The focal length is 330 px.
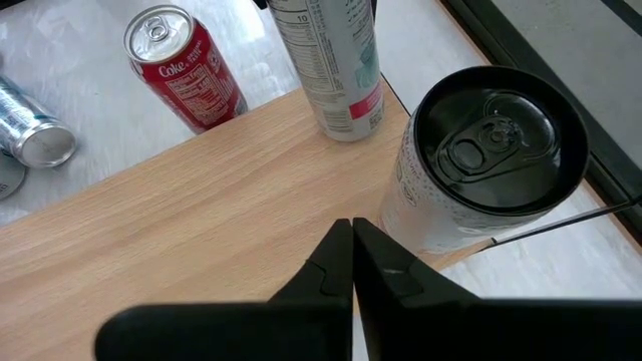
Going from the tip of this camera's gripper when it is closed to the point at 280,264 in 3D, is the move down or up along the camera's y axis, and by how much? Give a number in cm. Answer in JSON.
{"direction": "down", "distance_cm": 4.7}

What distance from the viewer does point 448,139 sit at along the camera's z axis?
116 millimetres

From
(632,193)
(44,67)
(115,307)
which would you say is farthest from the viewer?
(44,67)

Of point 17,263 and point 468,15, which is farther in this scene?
point 468,15

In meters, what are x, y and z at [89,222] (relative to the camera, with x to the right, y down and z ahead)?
(-0.199, 0.036, 0.278)

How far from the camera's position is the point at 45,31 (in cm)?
41.8

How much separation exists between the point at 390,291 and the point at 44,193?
410 millimetres

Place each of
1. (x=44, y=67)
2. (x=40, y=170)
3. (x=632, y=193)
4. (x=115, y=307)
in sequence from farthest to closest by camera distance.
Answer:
(x=44, y=67)
(x=40, y=170)
(x=632, y=193)
(x=115, y=307)

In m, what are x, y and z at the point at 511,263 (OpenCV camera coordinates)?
(0.165, 0.071, 0.280)

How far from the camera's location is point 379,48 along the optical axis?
365 millimetres

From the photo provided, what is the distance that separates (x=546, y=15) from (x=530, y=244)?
1454 millimetres

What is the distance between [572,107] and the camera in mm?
109

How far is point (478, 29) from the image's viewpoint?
350 mm

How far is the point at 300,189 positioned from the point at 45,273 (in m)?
0.223

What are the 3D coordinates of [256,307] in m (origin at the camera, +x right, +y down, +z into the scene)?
(-0.007, 0.014, 0.035)

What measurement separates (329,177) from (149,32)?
17.4 cm

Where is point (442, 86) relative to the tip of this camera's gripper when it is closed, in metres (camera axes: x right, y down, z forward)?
(0.034, -0.053, 0.010)

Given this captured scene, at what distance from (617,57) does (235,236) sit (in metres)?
1.616

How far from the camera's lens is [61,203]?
11.23 inches

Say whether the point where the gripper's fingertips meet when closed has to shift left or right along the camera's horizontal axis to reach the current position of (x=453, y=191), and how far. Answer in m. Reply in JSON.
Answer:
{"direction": "right", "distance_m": 0.035}

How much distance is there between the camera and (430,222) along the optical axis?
13.7 cm

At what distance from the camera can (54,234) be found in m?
0.277

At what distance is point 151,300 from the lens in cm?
25.4

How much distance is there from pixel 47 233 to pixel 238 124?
0.188 m

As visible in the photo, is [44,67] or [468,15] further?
[44,67]

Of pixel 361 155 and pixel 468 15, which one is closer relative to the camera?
pixel 361 155

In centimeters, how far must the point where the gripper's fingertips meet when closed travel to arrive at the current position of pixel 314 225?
15.4
